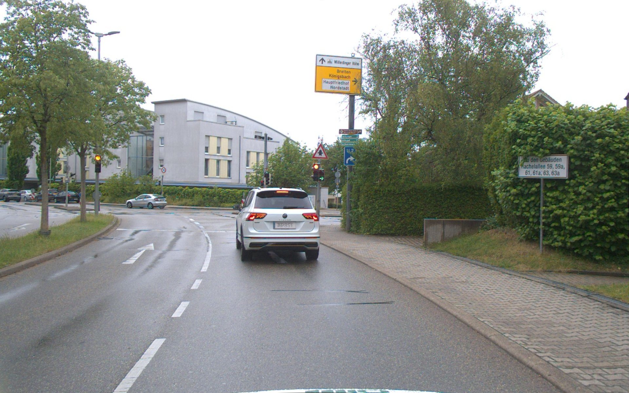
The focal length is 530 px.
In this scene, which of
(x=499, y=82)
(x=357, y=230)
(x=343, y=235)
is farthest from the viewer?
(x=357, y=230)

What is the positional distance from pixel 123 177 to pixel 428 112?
6463 centimetres

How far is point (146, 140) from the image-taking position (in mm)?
76757

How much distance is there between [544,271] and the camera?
9.86m

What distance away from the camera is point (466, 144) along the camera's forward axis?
17707 mm

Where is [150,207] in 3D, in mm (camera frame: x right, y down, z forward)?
(-16353, 1335, 51119)

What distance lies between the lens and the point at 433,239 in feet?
46.7

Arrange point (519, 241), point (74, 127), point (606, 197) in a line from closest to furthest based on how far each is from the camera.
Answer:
point (606, 197) < point (519, 241) < point (74, 127)

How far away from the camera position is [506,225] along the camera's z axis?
44.2 ft

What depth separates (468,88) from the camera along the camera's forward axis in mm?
19234

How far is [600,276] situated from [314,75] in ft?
47.5

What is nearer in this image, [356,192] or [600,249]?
[600,249]

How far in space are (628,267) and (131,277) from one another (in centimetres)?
932

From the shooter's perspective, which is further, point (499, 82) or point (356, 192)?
point (356, 192)

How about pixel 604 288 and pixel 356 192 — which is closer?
pixel 604 288

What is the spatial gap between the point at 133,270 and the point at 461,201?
1238 centimetres

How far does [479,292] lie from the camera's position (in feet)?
27.0

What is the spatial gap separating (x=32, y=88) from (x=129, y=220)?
15.3 metres

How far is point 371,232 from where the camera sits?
20.1 metres

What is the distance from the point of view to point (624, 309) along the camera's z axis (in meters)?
6.67

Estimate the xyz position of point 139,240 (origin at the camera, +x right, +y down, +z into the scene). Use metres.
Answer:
(-5.91, 1.46, 17.31)

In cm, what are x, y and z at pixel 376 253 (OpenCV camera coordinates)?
(149, 148, 1370)

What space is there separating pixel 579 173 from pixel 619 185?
0.72 metres
